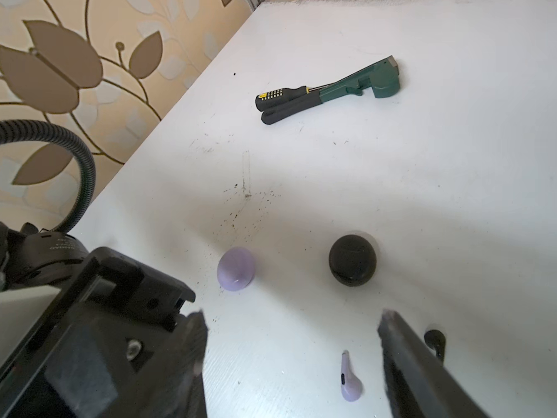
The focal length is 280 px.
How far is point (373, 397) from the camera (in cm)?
23.9
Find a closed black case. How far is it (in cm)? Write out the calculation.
Location: (351, 260)
Opposite edges: (328, 260), (376, 260)
Size in pixels = 376 - 328 = 48 px
True size: about 4.9 cm
Depth = focal length * true size / size in pixels = 280 * 4.9 / 48 = 28.6 cm
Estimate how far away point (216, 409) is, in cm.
28.3
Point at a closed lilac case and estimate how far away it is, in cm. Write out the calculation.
Location: (237, 270)
Opposite edges: (217, 269), (256, 269)
Size in pixels = 256 - 217 = 39 px
True size: about 4.8 cm
Depth = focal length * true size / size in pixels = 280 * 4.8 / 39 = 34.5 cm
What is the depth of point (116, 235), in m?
0.49
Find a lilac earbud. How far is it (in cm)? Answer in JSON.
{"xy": [349, 378], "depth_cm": 24.6}
